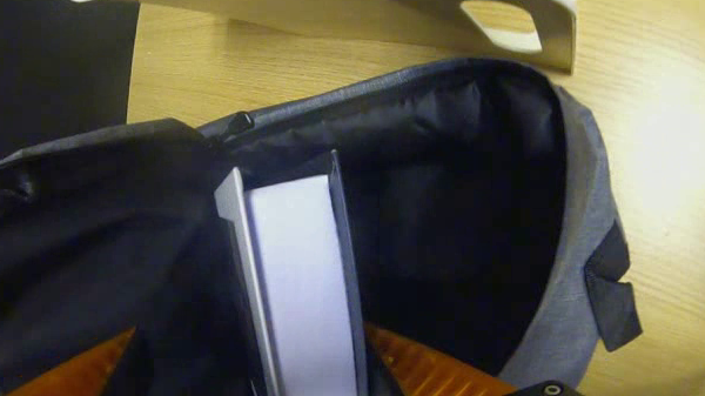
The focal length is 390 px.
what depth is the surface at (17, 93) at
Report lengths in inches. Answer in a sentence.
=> It's roughly 12.3 inches from the lens.
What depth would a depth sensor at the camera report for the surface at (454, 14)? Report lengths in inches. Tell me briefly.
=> 5.0 inches.
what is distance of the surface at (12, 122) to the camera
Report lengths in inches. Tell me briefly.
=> Somewhere near 12.4 inches.
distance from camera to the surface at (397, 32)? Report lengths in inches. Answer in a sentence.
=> It's roughly 7.6 inches from the lens.
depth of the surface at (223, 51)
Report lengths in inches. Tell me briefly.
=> Roughly 12.7 inches from the viewpoint.
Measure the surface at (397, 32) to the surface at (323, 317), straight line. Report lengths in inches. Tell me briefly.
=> Around 6.7 inches, point to point.
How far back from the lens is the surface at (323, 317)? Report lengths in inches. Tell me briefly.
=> Maybe 4.1 inches.
